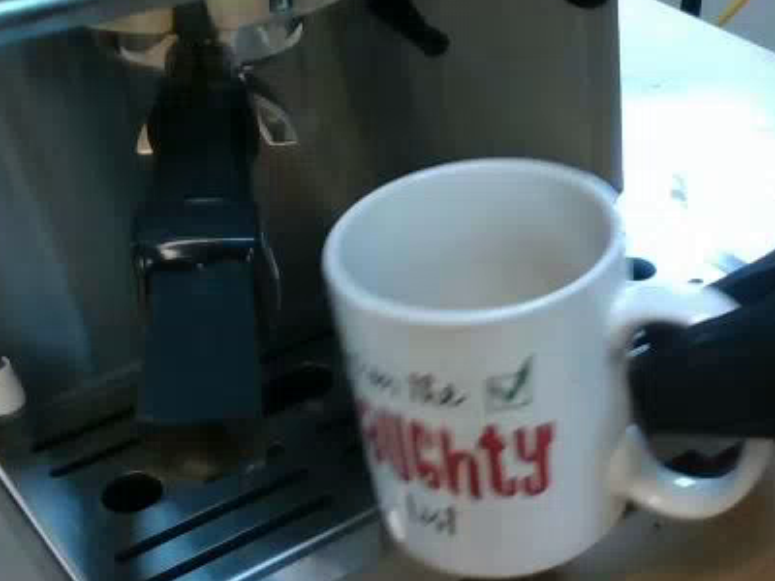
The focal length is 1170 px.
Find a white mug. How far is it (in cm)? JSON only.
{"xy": [475, 368], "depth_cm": 29.0}
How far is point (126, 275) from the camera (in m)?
0.39
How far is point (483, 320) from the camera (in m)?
0.28
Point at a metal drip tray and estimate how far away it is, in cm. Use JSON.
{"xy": [165, 504], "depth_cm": 37.1}
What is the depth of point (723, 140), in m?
0.70
